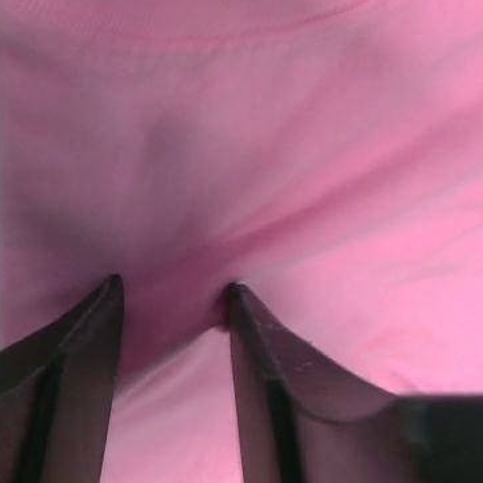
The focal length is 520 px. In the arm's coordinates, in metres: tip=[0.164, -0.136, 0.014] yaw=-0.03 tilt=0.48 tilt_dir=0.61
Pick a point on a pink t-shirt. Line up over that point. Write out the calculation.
Pink t-shirt: pixel (350, 112)
Spot straight below the gripper: (166, 277)
Gap right in the image ≈ 0.055 m
Gap up in the image ≈ 0.044 m
Image right, in the arm's axes = (cos(yaw), sin(yaw)) = (cos(-0.03), sin(-0.03)) = (1.000, -0.030)
Image up, in the arm's axes = (-sin(yaw), cos(yaw)) = (0.030, 1.000)
Move = gap right × image right + gap up × image up = 0.055 × (1.000, -0.030) + 0.044 × (0.030, 1.000) = (0.056, 0.042) m
Target = tip + move = (0.164, -0.136) + (0.056, 0.042) = (0.220, -0.094) m
Length of the move = √(0.056² + 0.042²) = 0.070 m
Lined up before moving (within 0.02 m)? 0.070 ≥ 0.02, so no
